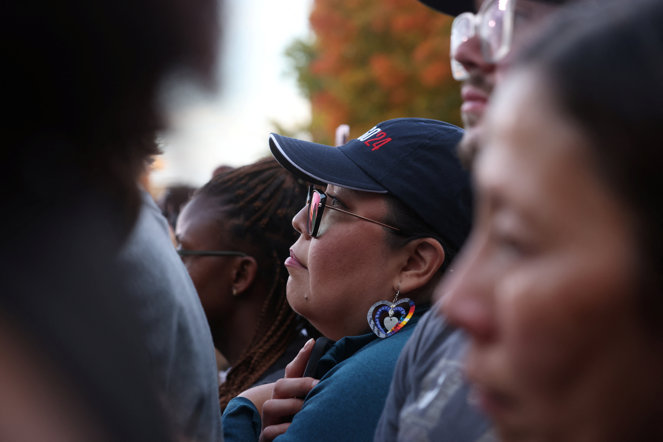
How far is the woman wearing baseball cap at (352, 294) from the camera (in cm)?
267.9
